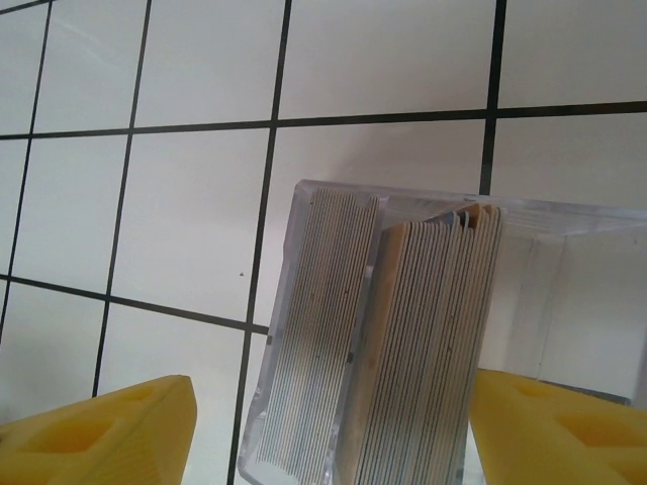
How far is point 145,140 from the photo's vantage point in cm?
23.2

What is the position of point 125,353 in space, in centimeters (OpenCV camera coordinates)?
(-11.1, 6.0, 22.3)

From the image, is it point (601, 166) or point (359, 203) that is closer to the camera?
point (359, 203)

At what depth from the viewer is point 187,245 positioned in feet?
0.695

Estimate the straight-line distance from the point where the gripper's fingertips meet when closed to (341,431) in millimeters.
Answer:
23

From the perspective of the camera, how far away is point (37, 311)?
0.258 metres

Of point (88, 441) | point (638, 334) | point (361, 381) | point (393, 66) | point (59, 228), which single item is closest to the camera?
point (88, 441)

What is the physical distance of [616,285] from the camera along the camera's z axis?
13.5cm

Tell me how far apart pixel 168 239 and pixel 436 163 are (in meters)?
0.145

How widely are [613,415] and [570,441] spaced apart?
1.5cm

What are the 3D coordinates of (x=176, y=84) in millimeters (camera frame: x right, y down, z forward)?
(-83, -92, 226)

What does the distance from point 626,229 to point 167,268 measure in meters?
0.205

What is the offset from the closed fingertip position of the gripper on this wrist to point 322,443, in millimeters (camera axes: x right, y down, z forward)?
(-2, 21, 19)

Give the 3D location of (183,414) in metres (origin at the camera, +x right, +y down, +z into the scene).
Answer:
(-0.031, 0.037, 0.087)

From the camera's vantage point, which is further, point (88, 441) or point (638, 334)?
point (638, 334)

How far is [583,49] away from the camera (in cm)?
14.5

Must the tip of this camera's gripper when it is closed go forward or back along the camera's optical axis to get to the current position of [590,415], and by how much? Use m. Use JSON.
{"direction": "back", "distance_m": 0.023}

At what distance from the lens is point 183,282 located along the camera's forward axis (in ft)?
0.690

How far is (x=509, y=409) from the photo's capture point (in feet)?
0.245

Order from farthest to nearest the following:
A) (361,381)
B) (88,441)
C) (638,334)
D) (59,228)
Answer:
1. (59,228)
2. (638,334)
3. (361,381)
4. (88,441)

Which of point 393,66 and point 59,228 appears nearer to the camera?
point 393,66

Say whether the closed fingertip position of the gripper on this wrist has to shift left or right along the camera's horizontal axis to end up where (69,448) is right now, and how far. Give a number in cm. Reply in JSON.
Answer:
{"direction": "left", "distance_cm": 4.7}

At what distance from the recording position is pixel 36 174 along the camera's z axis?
0.890 ft

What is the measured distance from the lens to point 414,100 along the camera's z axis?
169 millimetres

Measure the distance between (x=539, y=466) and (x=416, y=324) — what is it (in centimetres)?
3.6

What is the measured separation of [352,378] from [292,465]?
3.3 cm

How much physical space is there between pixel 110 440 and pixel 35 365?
0.811ft
